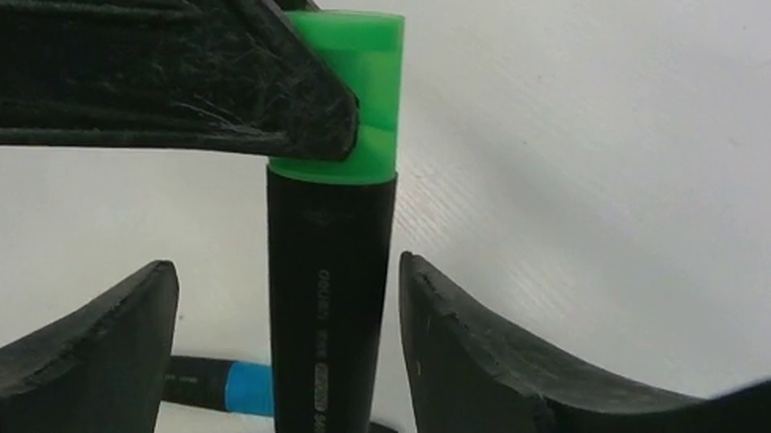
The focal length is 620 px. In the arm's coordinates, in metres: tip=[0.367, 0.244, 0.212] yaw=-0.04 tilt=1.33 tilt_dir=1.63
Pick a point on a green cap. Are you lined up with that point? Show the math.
Green cap: at (359, 44)
Spot straight below the gripper: (286, 270)
Gap right in the picture ≈ 0.033 m
Gap up in the picture ≈ 0.027 m
Picture right, in the arm's axes = (cos(yaw), sin(yaw)) = (cos(-0.04), sin(-0.04)) = (0.999, -0.040)
Picture up, in the arm's axes = (-sin(yaw), cos(yaw)) = (0.040, 0.999)
Move = gap right × picture right + gap up × picture up = 0.033 × (0.999, -0.040) + 0.027 × (0.040, 0.999) = (0.034, 0.026) m
Goal = tip + move = (0.367, 0.244) + (0.034, 0.026) = (0.401, 0.270) m
Distance to move = √(0.034² + 0.026²) = 0.043 m
Lined up (within 0.02 m)? 0.043 ≥ 0.02, so no
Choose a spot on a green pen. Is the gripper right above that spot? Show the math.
Green pen: at (328, 208)
Spot straight below the gripper: (286, 270)
Gap right in the picture ≈ 0.020 m
Gap up in the picture ≈ 0.003 m
Picture right, in the arm's axes = (cos(yaw), sin(yaw)) = (cos(-0.04), sin(-0.04)) = (0.999, -0.040)
Picture up, in the arm's axes = (-sin(yaw), cos(yaw)) = (0.040, 0.999)
Move = gap right × picture right + gap up × picture up = 0.020 × (0.999, -0.040) + 0.003 × (0.040, 0.999) = (0.020, 0.002) m
Goal = tip + move = (0.367, 0.244) + (0.020, 0.002) = (0.387, 0.246) m
Distance to move = √(0.020² + 0.002²) = 0.02010 m
Lined up (within 0.02 m)? 0.02010 ≥ 0.02, so no
